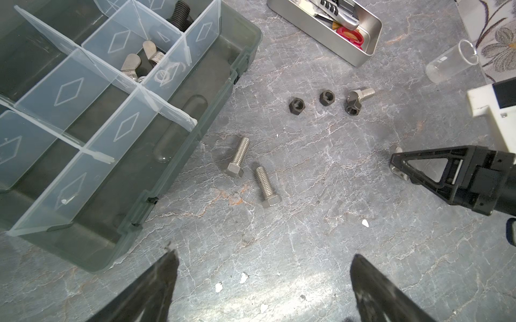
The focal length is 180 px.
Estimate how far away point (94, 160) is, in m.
0.17
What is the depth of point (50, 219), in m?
0.16
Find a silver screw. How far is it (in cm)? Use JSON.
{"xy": [273, 199], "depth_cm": 22.1}
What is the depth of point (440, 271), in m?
0.29
